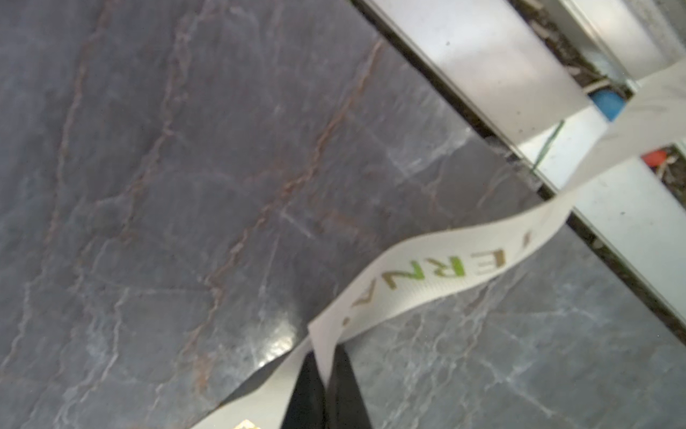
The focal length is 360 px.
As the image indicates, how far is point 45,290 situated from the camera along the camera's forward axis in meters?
0.08

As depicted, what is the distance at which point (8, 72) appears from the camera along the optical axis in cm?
6.2

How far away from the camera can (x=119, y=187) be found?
74 mm

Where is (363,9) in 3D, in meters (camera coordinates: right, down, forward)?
(0.004, -0.043, 0.076)

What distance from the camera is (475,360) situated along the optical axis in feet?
0.34

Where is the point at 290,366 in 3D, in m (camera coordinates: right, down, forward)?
(-0.014, 0.037, 0.100)

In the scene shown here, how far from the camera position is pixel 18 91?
0.208 feet

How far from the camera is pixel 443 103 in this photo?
0.07 meters

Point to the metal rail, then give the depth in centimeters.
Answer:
(499, 40), 8.2 centimeters

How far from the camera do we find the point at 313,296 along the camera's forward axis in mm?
90

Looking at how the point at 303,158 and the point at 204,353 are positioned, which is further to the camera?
the point at 204,353

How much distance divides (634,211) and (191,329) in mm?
123

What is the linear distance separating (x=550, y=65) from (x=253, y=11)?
71 millimetres

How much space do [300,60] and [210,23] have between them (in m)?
0.02

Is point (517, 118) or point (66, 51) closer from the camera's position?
point (66, 51)

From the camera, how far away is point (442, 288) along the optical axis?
90 mm

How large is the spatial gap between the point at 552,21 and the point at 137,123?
0.10 meters
